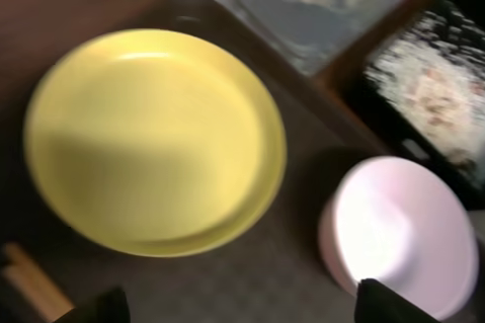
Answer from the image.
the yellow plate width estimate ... 7.4 inches.
